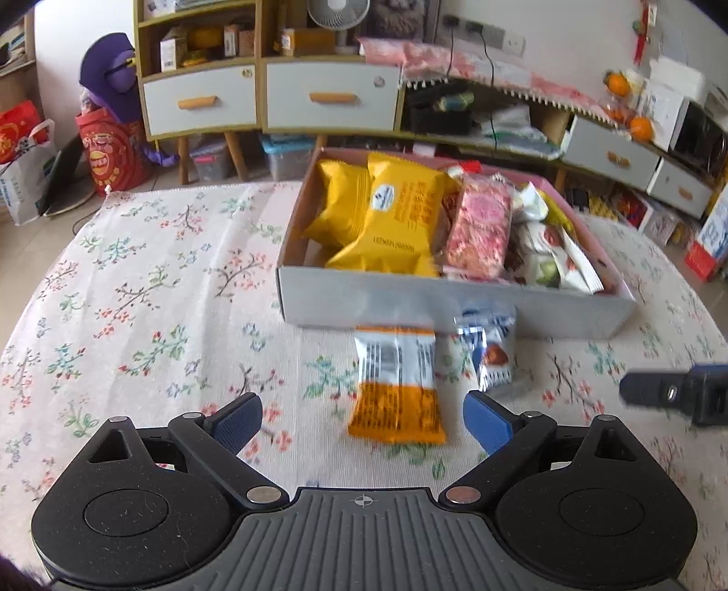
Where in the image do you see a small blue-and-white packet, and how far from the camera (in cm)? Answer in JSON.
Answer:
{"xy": [490, 351], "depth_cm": 17.9}

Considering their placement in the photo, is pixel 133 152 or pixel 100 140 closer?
pixel 100 140

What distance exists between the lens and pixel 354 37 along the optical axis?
807mm

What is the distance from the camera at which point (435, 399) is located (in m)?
0.177

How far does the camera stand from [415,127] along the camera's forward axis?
860mm

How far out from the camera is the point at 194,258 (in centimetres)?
25.3

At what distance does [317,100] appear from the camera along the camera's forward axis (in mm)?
781

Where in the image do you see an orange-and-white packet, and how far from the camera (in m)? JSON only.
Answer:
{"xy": [395, 384], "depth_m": 0.178}

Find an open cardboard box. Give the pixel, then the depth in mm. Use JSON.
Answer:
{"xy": [455, 306], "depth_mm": 194}

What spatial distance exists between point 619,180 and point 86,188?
6.731 feet

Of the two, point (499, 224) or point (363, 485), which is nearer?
point (363, 485)

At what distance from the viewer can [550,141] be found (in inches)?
35.41

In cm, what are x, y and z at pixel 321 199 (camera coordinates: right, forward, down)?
(-3.8, 27.7, -9.8)

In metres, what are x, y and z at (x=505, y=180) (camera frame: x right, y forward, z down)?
(0.131, 0.282, -0.125)

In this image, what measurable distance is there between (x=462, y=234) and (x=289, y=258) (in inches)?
4.09

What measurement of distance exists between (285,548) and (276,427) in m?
0.128

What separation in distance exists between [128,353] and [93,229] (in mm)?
207

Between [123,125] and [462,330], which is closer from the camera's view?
[462,330]

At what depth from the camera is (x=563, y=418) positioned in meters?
0.175

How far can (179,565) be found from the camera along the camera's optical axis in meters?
0.037
